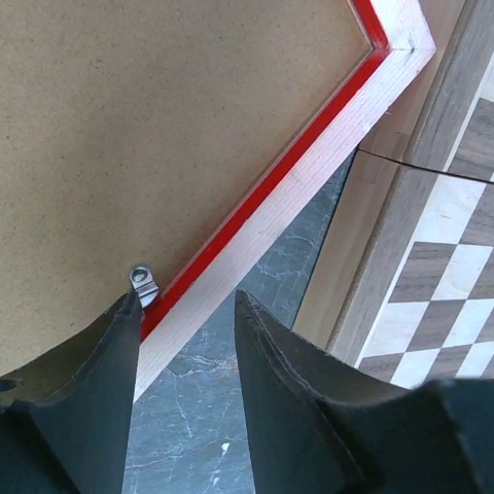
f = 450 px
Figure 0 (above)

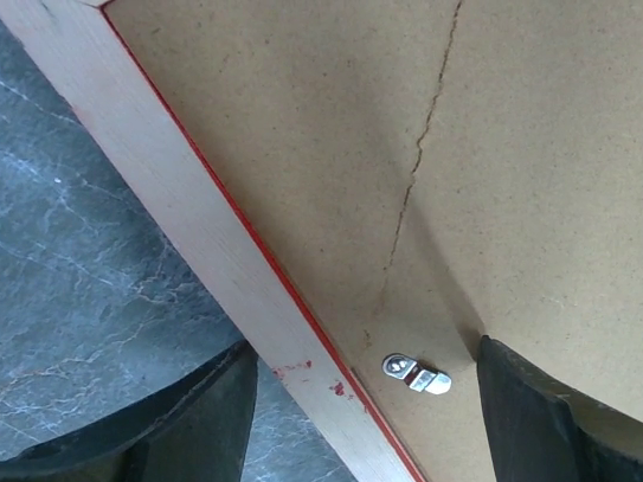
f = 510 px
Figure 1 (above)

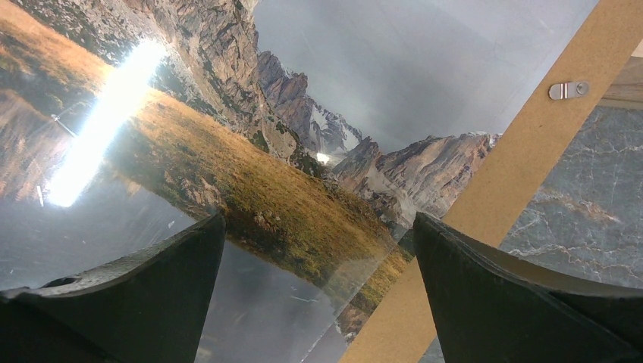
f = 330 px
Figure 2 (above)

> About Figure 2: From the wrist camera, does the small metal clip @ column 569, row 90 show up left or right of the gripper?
right
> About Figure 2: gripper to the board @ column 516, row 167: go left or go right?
right
